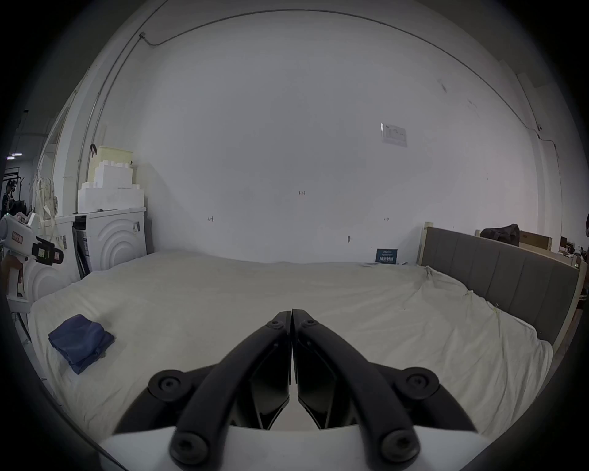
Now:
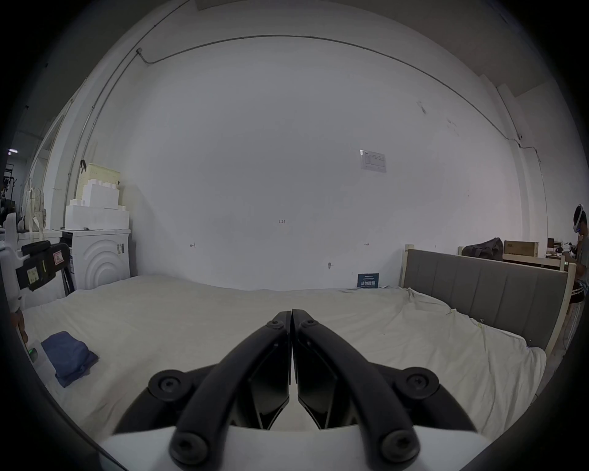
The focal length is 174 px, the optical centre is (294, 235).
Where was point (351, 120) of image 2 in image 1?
[371, 93]
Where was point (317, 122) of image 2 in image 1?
[336, 94]
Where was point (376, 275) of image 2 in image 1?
[395, 251]
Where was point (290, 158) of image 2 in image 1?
[309, 129]
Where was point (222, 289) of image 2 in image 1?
[241, 262]
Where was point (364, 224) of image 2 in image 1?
[385, 198]
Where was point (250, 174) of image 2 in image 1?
[268, 145]
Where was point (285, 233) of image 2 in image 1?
[305, 205]
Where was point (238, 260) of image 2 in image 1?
[257, 232]
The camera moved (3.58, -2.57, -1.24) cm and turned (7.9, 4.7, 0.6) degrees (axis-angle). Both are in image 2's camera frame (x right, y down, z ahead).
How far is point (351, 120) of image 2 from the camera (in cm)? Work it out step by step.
Match in image 1: (371, 93)
Lens distortion: too large to triangulate
Estimated depth ≈ 116.3 cm
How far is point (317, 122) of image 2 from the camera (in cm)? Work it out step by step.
Match in image 1: (336, 94)
Lens distortion: too large to triangulate
Estimated depth ≈ 114.8 cm
